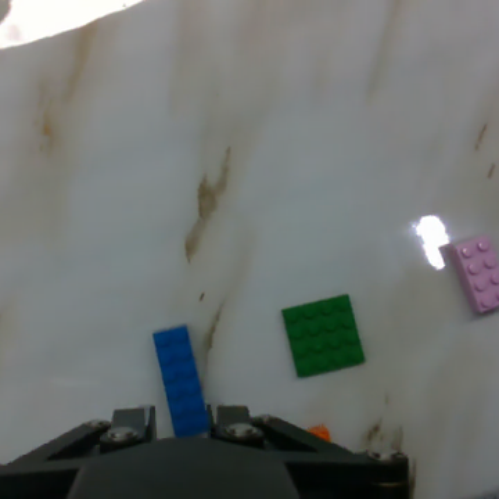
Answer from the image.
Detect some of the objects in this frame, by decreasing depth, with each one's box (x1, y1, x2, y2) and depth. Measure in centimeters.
- green lego plate: [281, 295, 365, 377]; 29.0 cm
- blue lego brick: [154, 326, 209, 437]; 28.3 cm

